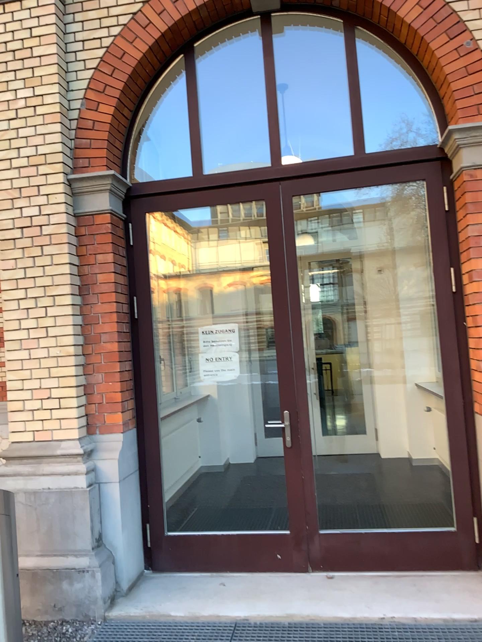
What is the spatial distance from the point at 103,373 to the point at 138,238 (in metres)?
1.03

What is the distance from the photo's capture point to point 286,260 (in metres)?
3.75

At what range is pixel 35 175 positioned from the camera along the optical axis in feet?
12.2

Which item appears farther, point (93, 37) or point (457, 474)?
point (93, 37)

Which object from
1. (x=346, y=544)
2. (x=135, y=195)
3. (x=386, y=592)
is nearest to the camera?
(x=386, y=592)

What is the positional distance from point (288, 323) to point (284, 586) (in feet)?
5.72

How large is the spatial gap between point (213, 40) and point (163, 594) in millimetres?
3982

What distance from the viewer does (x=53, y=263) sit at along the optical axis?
364 cm

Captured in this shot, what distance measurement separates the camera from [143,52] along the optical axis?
3799 millimetres

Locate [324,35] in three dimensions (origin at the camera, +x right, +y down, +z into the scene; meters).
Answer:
(0.66, -2.20, 4.18)

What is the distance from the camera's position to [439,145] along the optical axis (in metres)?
3.64

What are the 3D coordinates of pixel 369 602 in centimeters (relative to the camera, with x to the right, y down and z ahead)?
(78, 174, 321)

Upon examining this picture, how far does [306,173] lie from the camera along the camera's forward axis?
375cm

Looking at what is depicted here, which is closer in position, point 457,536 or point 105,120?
point 457,536

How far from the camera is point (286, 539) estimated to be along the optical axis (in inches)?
145

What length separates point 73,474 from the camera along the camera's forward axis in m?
3.50

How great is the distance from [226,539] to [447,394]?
1.82m

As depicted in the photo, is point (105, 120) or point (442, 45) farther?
point (105, 120)

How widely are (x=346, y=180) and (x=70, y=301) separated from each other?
207 centimetres

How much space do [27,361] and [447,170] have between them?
3146 mm

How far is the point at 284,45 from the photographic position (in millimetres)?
4363

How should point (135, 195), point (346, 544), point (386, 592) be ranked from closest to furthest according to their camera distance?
point (386, 592) < point (346, 544) < point (135, 195)

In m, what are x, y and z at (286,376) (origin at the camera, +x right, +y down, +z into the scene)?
(0.32, 0.43, 3.71)
